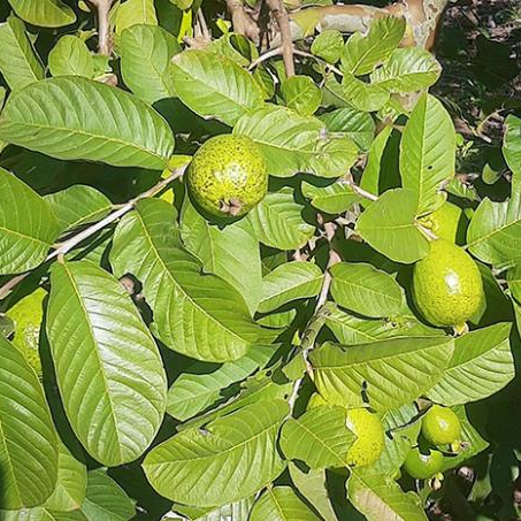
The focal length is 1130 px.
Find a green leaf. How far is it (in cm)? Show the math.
Location: (104, 362)
Edges: (76, 263), (131, 459)
Span in the image = sqrt((131 - 76)^2 + (459 - 263)^2) = 204 px
True span: about 12.2 cm
Distance = focal length * true span / span in the image = 1130 * 12.2 / 204 = 67.6 cm
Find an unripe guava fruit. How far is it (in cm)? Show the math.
Location: (447, 285)
Edges: (439, 239), (454, 326)
Span in the image = sqrt((454 - 439)^2 + (326 - 239)^2) = 88 px
True span: about 5.9 cm
Distance = focal length * true span / span in the image = 1130 * 5.9 / 88 = 75.8 cm
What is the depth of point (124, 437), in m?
0.672
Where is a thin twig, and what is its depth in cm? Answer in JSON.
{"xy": [74, 243], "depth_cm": 70.3}
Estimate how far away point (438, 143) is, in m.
0.794
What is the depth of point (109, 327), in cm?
67.9
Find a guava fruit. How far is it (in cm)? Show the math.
Location: (29, 327)
Edges: (28, 295), (40, 378)
Span in the image = sqrt((40 - 28)^2 + (378 - 295)^2) = 84 px
True span: about 5.4 cm
Distance = focal length * true span / span in the image = 1130 * 5.4 / 84 = 72.6 cm
